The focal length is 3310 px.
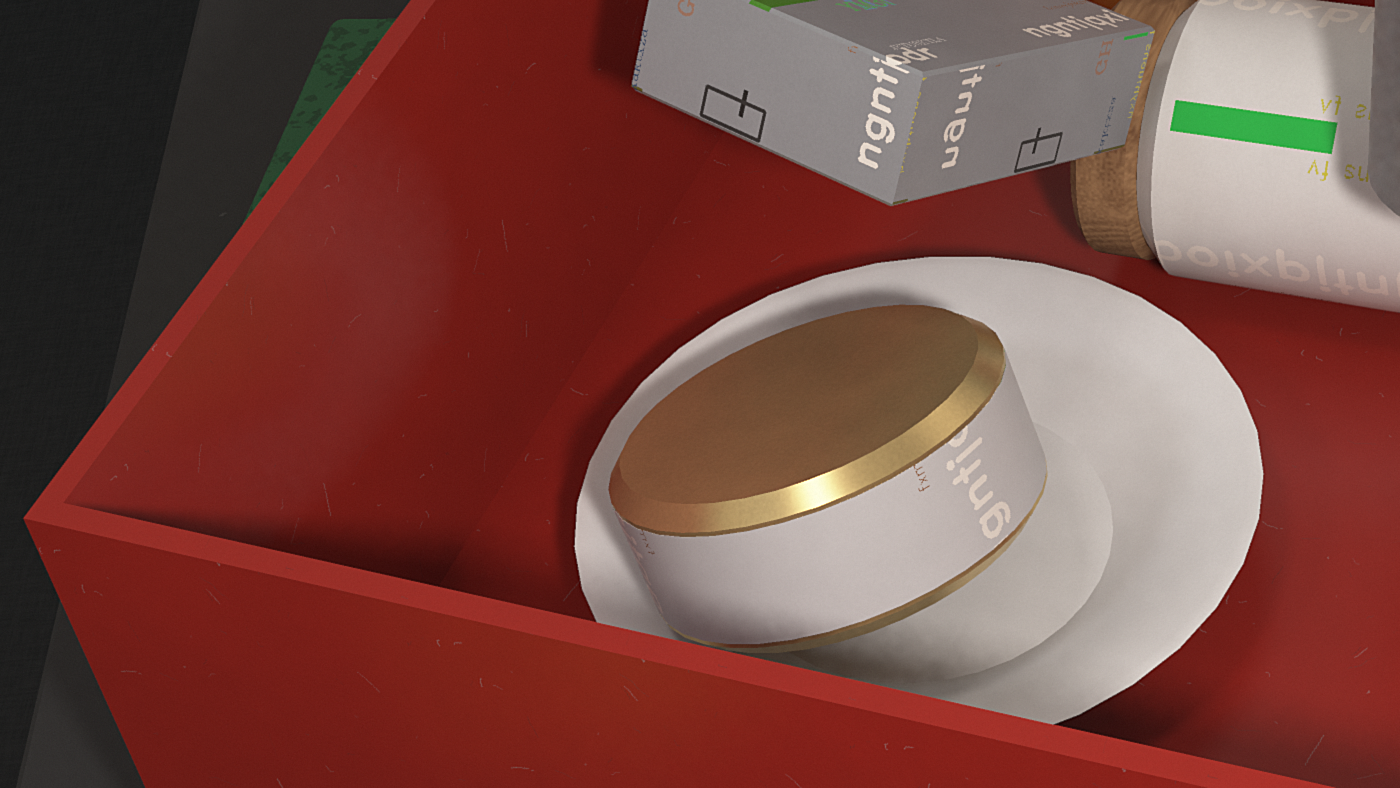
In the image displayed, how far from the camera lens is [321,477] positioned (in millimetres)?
665

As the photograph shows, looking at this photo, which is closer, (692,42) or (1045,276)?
(692,42)

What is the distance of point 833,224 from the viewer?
78.2cm

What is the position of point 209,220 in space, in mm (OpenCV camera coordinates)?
(-123, -43, 829)

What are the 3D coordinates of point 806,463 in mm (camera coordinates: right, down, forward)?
(21, 13, 638)

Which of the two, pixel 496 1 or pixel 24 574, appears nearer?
pixel 496 1

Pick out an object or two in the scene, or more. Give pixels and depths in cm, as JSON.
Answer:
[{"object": "box", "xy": [901, 83], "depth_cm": 63.6}]

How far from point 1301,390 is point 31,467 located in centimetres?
124.8

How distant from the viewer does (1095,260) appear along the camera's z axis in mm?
758

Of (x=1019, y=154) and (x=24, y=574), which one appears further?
(x=24, y=574)

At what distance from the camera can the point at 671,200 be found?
793mm

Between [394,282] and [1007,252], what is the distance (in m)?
0.16

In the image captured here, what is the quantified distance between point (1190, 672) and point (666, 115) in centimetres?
20.0

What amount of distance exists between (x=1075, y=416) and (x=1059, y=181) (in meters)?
0.09

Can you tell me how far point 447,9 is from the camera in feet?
2.23

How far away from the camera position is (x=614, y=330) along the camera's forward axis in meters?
0.77

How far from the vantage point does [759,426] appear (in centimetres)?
66.1

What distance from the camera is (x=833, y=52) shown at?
2.115ft
